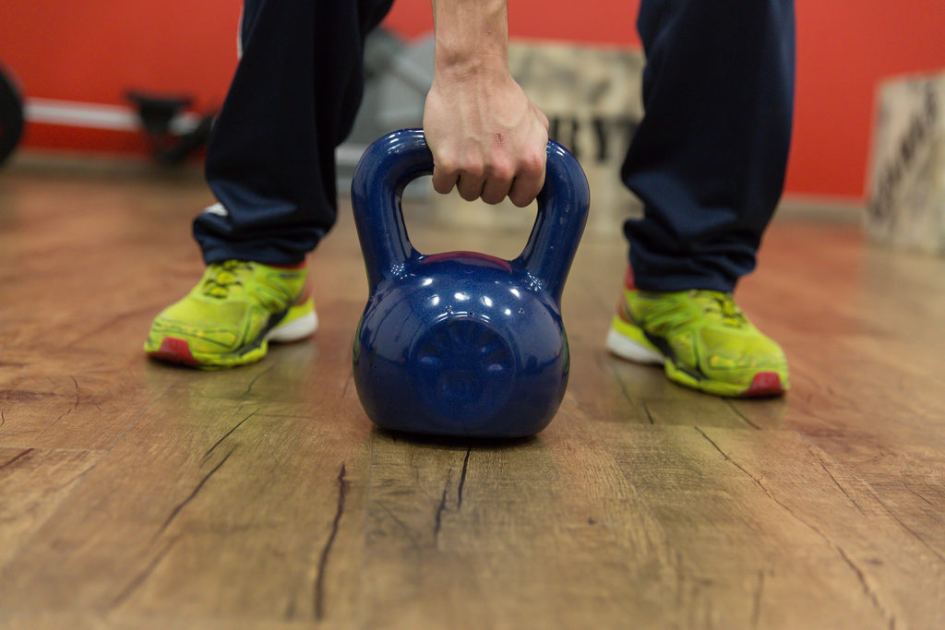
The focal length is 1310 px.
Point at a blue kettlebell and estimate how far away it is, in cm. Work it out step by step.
Position in the image: (462, 308)
Opposite edges: (420, 129), (476, 435)
Size in pixels = sqrt((476 - 420)^2 + (435 - 129)^2) = 311 px
Actual size: about 26.1 cm
Distance from the camera = focal length * actual size / size in pixels = 1310 * 26.1 / 311 = 109.9 cm
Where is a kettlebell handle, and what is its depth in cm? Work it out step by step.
Position in the image: (416, 163)
Opposite edges: (352, 196), (582, 224)
Size in pixels = sqrt((582 - 352)^2 + (224 - 196)^2) = 232 px
Actual size: about 20.0 cm
Distance from the camera = focal length * actual size / size in pixels = 1310 * 20.0 / 232 = 112.9 cm
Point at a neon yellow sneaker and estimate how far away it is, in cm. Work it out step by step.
Position in the image: (698, 343)
Opposite edges: (618, 313), (786, 375)
Size in pixels = sqrt((786 - 618)^2 + (375 - 313)^2) = 179 px
Actual size: about 18.8 cm
Distance from the camera = focal length * actual size / size in pixels = 1310 * 18.8 / 179 = 137.6 cm
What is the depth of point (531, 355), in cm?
108.9
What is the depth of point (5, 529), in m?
0.920
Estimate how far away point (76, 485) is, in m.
0.987
